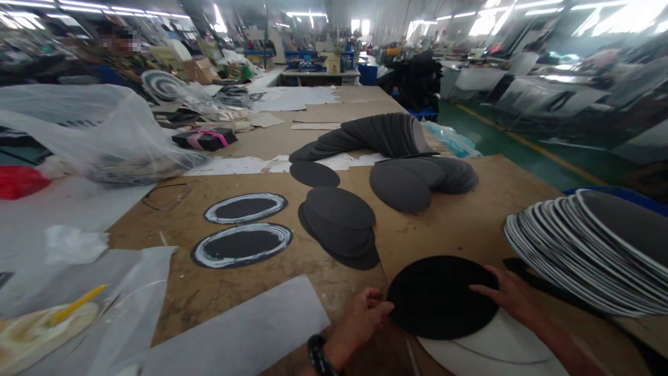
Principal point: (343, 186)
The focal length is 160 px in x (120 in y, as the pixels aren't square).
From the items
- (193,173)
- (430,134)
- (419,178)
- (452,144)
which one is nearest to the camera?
(419,178)

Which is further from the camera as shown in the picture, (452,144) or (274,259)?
(452,144)

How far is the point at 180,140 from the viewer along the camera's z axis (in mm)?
725

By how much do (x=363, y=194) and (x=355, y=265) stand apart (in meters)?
0.27

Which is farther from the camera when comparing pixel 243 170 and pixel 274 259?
pixel 243 170

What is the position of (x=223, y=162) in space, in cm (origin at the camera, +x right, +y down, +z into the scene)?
(-51.2, -13.3, 69.5)

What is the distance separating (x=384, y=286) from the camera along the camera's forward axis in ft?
1.17

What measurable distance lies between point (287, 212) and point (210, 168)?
452 mm

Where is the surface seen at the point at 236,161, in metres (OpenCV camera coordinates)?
(-0.465, -0.141, 0.708)

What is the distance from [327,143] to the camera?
2.389 ft

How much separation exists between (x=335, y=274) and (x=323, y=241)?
9.8 centimetres

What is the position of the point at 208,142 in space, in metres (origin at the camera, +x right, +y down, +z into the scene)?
(-0.608, -0.257, 0.732)

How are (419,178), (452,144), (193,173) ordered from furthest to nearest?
(452,144), (193,173), (419,178)

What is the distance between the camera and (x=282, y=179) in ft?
2.05

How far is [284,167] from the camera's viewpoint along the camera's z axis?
67.3 centimetres

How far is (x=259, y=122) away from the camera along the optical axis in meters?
0.99

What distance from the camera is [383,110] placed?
117.9 cm

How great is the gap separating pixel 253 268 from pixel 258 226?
0.14 metres

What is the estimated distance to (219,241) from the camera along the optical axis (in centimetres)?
43.3

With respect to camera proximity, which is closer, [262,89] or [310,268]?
[310,268]

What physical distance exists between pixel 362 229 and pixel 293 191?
0.29 m

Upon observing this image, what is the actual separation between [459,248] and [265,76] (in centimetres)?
266.7

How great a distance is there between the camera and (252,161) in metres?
0.71
